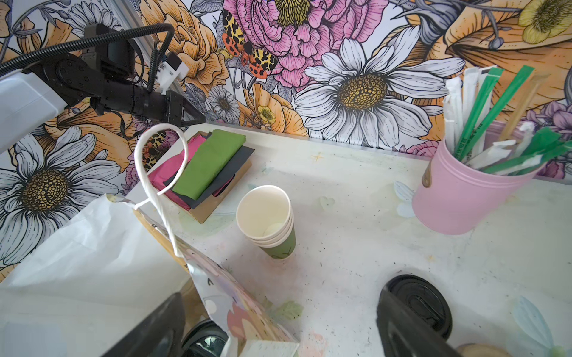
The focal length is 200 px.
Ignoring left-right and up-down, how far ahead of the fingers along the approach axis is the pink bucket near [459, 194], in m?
0.193 m forward.
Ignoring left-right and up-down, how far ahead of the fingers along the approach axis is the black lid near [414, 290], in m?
0.138 m forward.
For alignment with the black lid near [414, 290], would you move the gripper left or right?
Right, no doubt.
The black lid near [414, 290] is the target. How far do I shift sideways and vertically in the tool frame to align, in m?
Shift 0.202 m to the right and 0.174 m down.
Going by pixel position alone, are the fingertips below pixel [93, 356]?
No.
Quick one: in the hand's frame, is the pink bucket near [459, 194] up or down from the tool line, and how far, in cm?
The gripper should go 5.0 cm down.
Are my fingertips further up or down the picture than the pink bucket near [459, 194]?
In the picture, the fingertips appear further down.
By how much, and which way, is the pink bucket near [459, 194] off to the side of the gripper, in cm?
26.4 cm to the right, more or less.
